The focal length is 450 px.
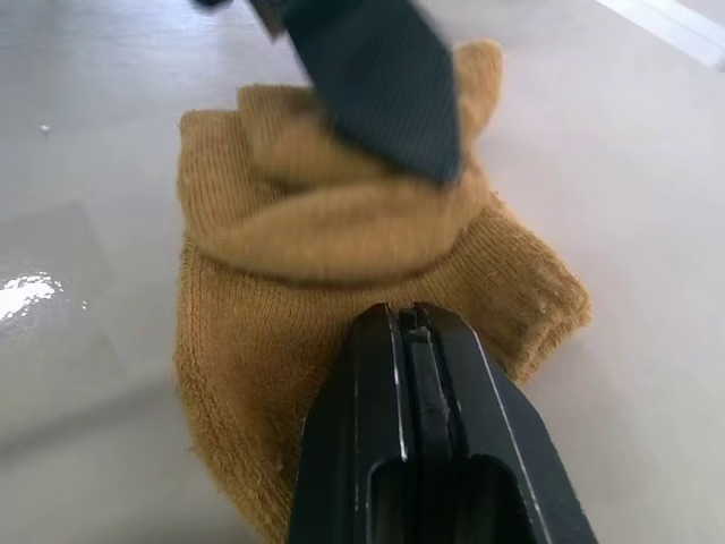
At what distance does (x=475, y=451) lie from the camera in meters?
0.056

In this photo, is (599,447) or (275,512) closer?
(275,512)

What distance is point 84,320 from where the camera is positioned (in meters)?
0.104

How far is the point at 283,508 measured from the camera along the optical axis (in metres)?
0.069

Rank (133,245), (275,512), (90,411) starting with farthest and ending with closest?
(133,245)
(90,411)
(275,512)

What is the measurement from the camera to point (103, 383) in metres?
0.095

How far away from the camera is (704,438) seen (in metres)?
0.106

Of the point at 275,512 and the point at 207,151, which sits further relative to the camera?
the point at 207,151

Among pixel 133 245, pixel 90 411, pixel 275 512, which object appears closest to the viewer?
pixel 275 512

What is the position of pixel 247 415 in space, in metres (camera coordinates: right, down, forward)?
(-0.019, 0.026, 0.080)

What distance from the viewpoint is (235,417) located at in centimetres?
7.9

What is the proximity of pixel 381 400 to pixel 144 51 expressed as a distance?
17.5 cm

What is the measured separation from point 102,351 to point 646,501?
12.4 cm

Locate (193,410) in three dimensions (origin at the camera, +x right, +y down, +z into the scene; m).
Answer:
(-0.030, 0.025, 0.081)

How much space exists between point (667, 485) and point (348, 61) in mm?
119

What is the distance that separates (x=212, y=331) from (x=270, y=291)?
14mm

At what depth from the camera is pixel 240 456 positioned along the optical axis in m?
0.075

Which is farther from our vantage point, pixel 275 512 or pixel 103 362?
pixel 103 362

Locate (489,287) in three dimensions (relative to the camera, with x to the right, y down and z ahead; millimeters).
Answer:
(30, 3, 101)

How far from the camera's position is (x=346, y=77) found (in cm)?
10.1

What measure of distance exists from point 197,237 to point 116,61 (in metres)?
0.117

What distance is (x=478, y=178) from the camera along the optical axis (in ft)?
0.341
